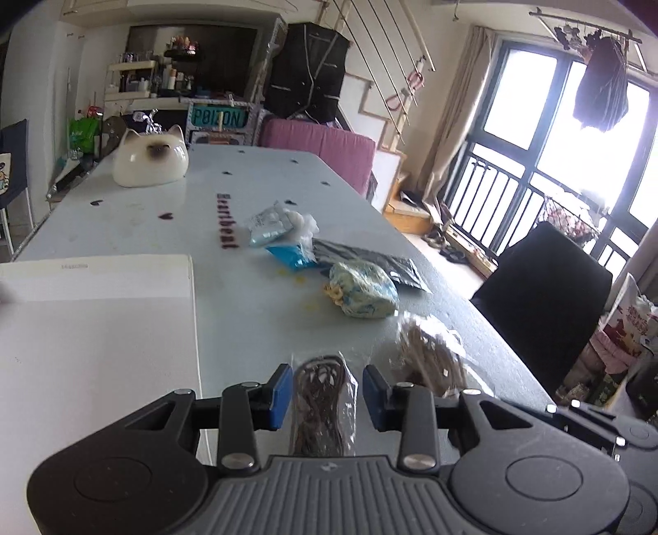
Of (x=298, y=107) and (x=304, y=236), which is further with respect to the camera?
(x=298, y=107)

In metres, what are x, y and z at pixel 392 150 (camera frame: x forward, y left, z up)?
(2.069, -0.481, 1.105)

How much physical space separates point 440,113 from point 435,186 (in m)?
0.73

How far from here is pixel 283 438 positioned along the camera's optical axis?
8.10 inches

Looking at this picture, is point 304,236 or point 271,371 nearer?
point 271,371

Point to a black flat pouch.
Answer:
(371, 257)

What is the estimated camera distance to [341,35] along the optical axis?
1.35m

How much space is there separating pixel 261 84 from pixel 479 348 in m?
1.84

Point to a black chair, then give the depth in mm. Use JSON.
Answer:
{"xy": [547, 296], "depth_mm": 908}

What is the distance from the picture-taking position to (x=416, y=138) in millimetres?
2490

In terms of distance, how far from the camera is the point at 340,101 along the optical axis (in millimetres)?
1680

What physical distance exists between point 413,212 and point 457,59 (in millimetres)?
1626

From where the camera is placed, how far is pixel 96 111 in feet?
4.54

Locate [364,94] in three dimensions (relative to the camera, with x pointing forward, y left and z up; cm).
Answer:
(170.8, -24.6, 136.2)

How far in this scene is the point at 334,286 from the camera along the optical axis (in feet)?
1.12

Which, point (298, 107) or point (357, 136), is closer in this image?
point (298, 107)

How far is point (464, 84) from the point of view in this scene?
2.09 metres

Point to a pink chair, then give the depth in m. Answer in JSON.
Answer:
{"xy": [320, 144], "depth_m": 1.703}

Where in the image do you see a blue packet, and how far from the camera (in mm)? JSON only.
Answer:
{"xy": [290, 253], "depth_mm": 400}

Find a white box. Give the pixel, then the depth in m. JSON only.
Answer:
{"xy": [94, 329], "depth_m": 0.232}

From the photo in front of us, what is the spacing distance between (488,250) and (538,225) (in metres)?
1.61

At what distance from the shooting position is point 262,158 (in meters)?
0.84
